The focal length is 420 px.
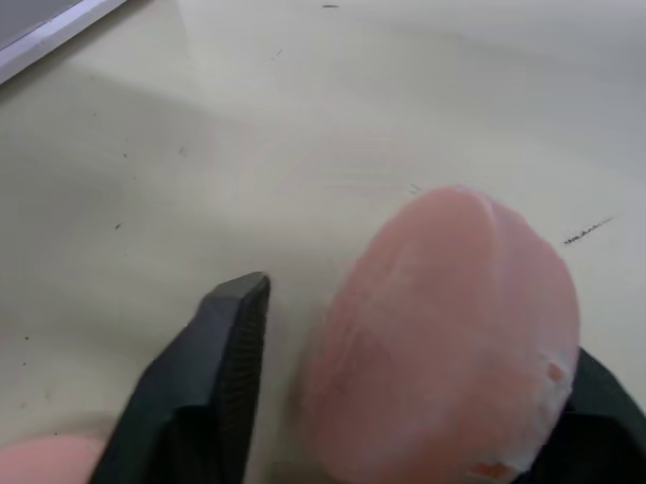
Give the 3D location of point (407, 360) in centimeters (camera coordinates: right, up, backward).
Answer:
(1.3, -1.8, -6.4)

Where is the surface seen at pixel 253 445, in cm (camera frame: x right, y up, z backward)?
(-1.4, -3.9, -8.1)

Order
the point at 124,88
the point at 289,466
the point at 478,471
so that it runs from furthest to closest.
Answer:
the point at 124,88 → the point at 289,466 → the point at 478,471

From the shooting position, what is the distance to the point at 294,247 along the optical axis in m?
0.113

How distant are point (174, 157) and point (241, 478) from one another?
100 mm

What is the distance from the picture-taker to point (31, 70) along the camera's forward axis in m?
0.160

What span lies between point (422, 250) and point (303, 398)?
41 mm

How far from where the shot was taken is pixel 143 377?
6.4 centimetres

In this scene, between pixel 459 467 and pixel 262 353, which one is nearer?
pixel 459 467

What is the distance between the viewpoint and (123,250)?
0.112 meters

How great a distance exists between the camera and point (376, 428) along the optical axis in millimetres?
65

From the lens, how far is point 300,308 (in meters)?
0.101

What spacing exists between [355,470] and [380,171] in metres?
0.092

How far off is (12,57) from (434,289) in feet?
0.547

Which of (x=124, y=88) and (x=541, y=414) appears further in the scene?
(x=124, y=88)

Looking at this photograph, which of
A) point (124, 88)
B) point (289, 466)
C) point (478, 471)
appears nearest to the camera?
point (478, 471)

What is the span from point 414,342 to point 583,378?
27mm

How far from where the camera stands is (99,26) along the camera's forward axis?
181mm

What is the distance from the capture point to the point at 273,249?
0.113m

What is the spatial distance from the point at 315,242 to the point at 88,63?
128 millimetres

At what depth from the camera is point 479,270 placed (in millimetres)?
63

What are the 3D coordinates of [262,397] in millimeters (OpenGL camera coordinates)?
(-13, -32, -87)
